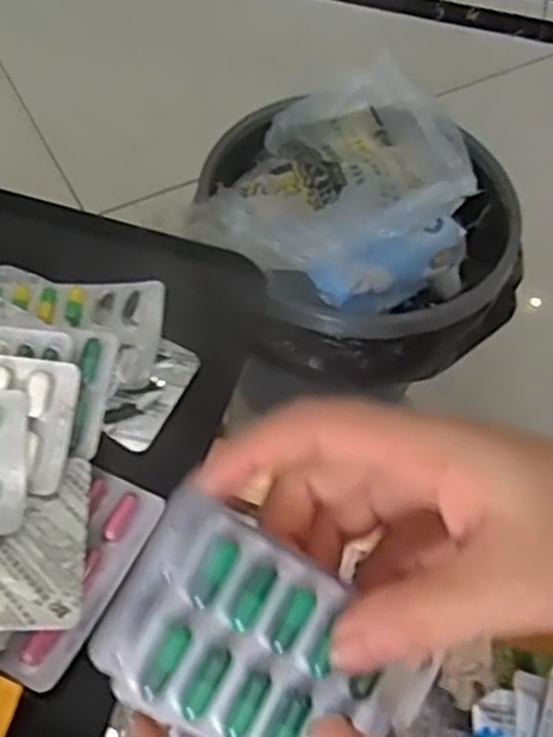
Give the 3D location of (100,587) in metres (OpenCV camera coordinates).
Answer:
(-0.068, 0.084, 0.311)

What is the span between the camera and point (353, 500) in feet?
0.88

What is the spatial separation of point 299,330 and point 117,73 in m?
0.61

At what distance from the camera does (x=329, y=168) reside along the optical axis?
0.59 metres

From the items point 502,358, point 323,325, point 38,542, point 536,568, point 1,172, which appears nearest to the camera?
point 536,568

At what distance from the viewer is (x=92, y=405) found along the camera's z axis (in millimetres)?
330

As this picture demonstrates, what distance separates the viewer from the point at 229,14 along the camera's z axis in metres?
1.23

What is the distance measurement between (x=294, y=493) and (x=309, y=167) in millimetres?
386

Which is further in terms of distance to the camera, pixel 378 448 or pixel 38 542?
pixel 38 542

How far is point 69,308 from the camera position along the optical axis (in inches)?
14.18

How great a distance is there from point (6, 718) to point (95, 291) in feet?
0.59

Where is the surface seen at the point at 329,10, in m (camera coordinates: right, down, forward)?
(0.082, -0.554, 1.198)

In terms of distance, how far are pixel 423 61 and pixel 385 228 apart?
78.4cm

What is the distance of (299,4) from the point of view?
1.20m

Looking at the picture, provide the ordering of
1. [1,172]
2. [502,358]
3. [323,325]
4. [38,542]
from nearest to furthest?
[38,542]
[323,325]
[1,172]
[502,358]

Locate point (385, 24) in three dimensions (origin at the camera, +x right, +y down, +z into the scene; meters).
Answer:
(0.167, -0.529, 1.198)

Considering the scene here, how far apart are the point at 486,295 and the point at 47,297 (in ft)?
1.14

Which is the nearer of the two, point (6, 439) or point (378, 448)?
point (378, 448)

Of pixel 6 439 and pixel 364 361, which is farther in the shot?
pixel 364 361

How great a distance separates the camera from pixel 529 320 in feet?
3.48

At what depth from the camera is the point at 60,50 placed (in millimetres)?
1052

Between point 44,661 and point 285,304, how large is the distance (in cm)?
32.4

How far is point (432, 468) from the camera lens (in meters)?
0.24
